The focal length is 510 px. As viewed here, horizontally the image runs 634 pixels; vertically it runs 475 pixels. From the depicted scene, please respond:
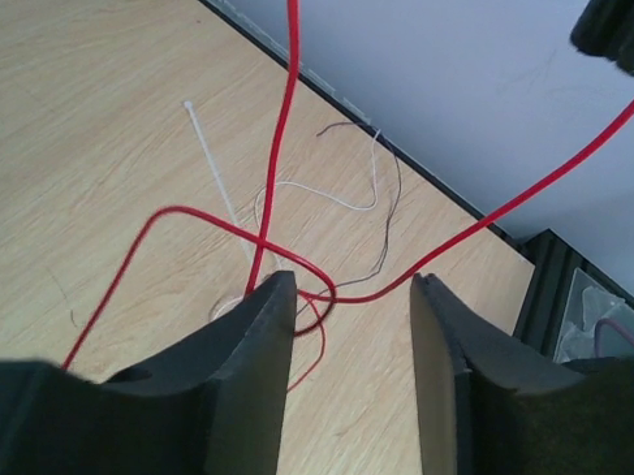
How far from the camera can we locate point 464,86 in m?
0.649

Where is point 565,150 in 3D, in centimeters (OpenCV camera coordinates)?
(32.0, -11.2, 63.2)

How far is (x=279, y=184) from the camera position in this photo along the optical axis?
58.3 centimetres

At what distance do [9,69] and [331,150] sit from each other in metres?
0.351

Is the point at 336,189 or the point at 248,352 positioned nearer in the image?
the point at 248,352

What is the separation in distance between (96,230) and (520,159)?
52.5 cm

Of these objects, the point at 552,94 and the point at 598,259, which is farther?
the point at 598,259

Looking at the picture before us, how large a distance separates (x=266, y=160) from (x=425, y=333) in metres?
0.504

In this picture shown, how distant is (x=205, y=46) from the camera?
2.111ft

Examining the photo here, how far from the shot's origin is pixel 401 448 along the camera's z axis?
0.483 meters

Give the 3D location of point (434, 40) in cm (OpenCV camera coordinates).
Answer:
(14.8, -24.9, 63.0)

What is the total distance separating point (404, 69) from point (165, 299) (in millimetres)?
433

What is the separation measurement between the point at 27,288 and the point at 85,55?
276 mm

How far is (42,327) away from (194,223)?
162 millimetres

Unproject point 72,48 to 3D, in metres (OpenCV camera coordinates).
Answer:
(-0.266, -0.206, 0.564)

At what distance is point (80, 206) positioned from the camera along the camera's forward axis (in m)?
0.482

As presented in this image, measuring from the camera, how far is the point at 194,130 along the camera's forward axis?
1.881ft

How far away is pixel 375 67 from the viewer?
0.697 metres

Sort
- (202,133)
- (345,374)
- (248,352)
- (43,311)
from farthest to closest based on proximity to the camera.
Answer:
(202,133)
(345,374)
(43,311)
(248,352)

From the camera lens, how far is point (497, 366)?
3.02 inches

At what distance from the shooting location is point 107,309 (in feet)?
1.467

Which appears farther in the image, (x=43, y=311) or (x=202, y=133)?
(x=202, y=133)

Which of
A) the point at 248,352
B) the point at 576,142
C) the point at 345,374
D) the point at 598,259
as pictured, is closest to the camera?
the point at 248,352
